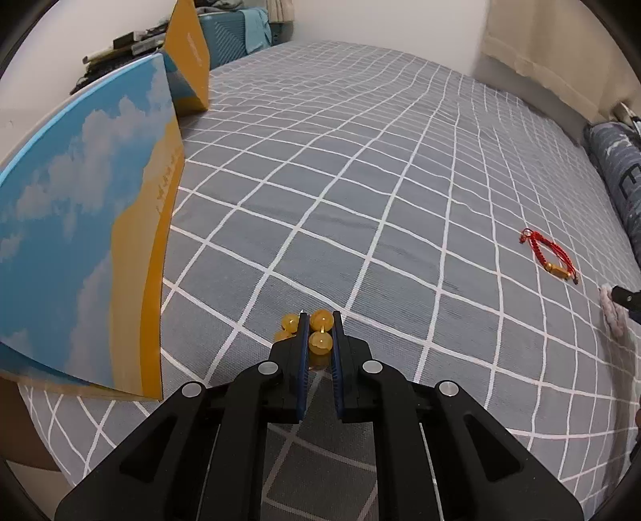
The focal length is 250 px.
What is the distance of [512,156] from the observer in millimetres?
332

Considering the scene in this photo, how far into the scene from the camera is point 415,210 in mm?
185

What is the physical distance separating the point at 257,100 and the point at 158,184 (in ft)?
1.02

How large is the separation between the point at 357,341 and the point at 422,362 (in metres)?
0.05

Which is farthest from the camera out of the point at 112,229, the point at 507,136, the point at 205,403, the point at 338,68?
the point at 338,68

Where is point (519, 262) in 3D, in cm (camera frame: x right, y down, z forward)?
(17.2, -0.1, 15.9)

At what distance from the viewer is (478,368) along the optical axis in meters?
0.11

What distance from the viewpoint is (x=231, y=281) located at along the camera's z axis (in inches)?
5.41

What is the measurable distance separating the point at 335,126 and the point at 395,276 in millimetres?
232

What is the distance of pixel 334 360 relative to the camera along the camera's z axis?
3.46 inches

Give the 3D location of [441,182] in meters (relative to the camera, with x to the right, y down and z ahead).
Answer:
(0.125, -0.082, 0.218)

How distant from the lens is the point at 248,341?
11.8 cm

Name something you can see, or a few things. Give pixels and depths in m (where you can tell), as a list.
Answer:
- grey checked bedspread [360, 199]: 0.186 m
- yellow bead bracelet [321, 339]

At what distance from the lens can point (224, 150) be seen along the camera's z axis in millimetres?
226

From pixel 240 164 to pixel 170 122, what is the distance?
3.23 inches

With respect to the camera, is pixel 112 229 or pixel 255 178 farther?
pixel 255 178

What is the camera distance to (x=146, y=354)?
0.313 ft
